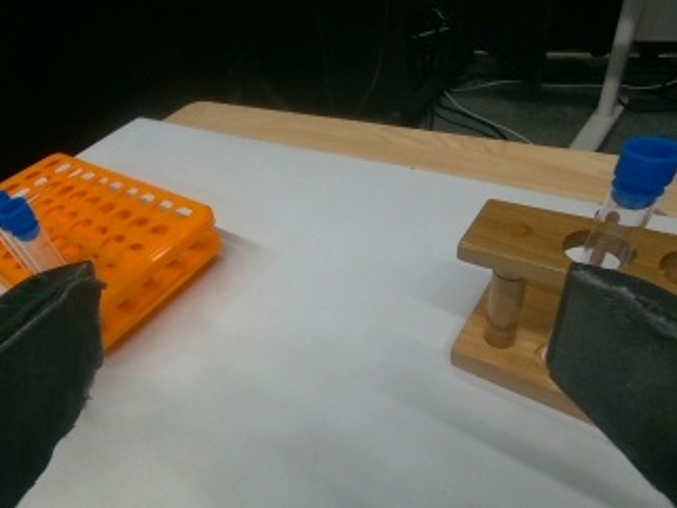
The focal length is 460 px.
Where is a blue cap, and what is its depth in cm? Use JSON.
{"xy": [652, 155], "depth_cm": 14.0}
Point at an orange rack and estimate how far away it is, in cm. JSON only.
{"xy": [123, 225], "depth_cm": 33.0}
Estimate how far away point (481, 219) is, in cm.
19.5
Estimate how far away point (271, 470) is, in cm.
22.0
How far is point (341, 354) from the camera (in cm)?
26.2
